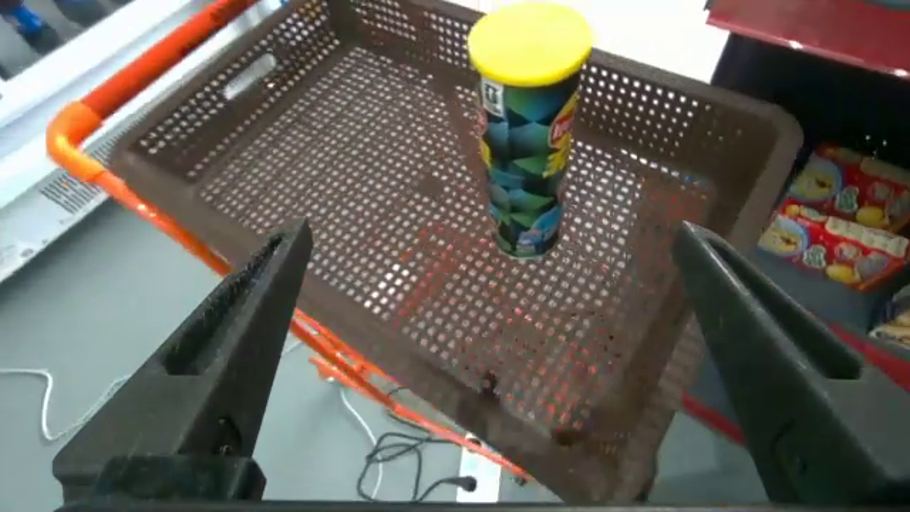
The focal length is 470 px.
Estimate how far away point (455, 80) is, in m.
0.506
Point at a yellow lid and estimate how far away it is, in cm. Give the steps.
Pixel: (532, 37)
Opposite edges: (468, 44), (592, 44)
Apparent size = 592 − 468 = 124 px
Real size ≈ 6.6 cm
Distance = focal length × real size ÷ apparent size = 470 × 6.6 ÷ 124 = 25.0 cm
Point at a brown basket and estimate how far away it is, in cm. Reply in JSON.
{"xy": [529, 343], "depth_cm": 37.4}
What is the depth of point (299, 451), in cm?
102.8
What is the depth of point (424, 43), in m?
0.512
